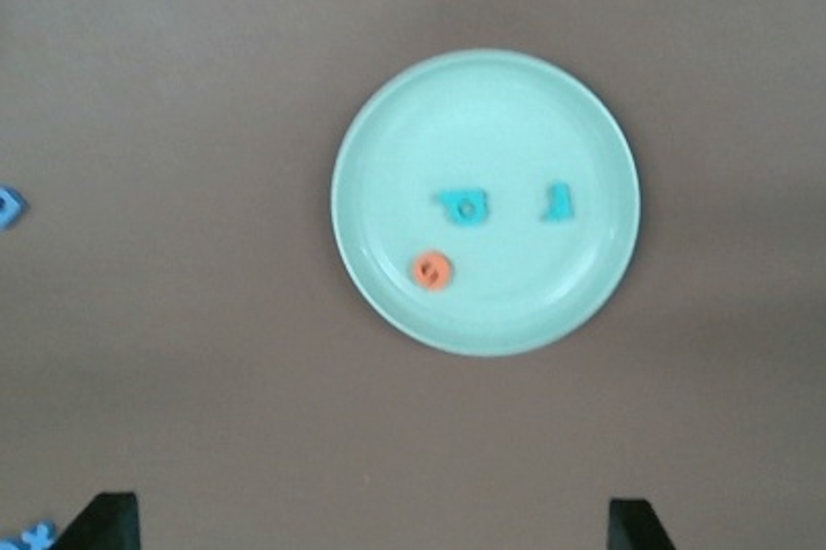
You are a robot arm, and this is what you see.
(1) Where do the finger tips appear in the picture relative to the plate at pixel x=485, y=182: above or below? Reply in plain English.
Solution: In the picture, the finger tips are below the plate at pixel x=485, y=182.
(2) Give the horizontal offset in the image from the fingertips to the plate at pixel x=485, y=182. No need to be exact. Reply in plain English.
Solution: It comes to 5 centimetres right.
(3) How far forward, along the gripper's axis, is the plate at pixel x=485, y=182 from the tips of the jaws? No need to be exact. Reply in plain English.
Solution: 38 centimetres in the pointing direction.
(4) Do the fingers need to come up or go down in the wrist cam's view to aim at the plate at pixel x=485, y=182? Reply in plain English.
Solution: Up, in its own frame.
